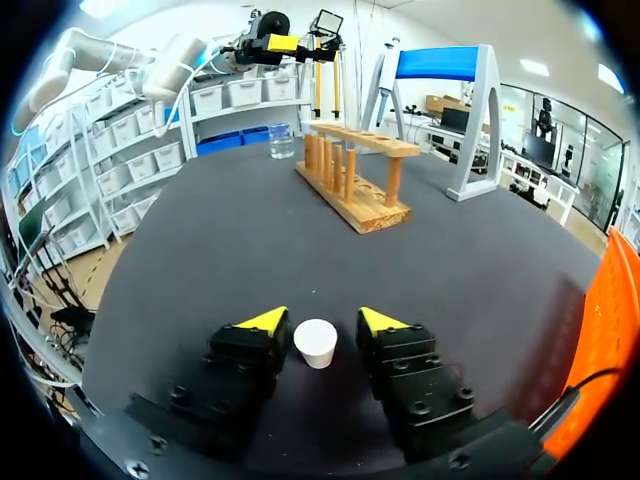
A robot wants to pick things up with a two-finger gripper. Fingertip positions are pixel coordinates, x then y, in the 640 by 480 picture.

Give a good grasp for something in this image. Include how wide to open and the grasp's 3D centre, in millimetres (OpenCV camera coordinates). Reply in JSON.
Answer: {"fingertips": [[280, 356], [354, 345]], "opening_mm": 42, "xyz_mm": [-4, 65, 104]}

